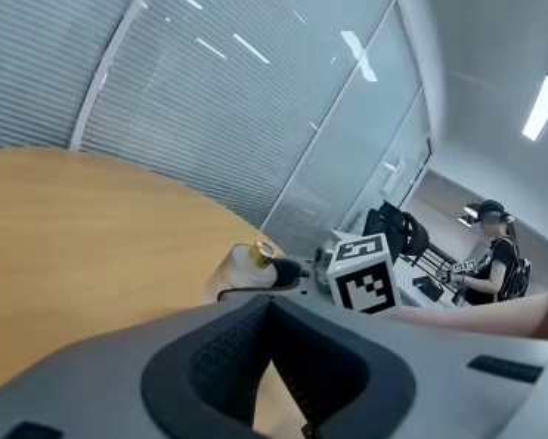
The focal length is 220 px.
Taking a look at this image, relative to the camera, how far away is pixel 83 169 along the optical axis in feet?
1.776

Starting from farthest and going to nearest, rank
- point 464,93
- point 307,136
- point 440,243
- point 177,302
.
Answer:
point 440,243
point 464,93
point 307,136
point 177,302

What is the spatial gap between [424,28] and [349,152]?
52.76 inches

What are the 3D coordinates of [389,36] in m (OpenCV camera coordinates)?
(0.816, -1.243, 1.133)

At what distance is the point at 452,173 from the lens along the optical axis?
10.306 feet

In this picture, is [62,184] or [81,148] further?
[81,148]

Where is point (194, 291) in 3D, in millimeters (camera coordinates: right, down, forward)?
(-158, 147, 429)

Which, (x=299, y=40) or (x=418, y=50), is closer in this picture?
(x=299, y=40)

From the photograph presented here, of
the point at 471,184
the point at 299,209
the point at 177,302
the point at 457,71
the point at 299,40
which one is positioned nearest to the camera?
the point at 177,302

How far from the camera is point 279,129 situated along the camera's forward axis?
111.2 centimetres

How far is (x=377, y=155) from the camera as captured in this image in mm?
1965

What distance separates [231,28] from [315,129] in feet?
2.492

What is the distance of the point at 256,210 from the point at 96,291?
1112 mm

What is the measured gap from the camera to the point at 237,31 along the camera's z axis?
679 millimetres

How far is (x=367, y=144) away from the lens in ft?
5.660

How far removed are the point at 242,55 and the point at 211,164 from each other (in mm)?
506

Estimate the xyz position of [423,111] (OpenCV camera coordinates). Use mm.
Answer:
(1765, -1215, 2135)

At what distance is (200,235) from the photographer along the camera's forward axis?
2.037 feet

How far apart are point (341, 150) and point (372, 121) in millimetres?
402

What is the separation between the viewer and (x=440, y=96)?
220.0 centimetres

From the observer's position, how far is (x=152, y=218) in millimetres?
559

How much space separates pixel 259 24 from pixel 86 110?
73.8cm

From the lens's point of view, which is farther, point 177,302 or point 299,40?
point 299,40
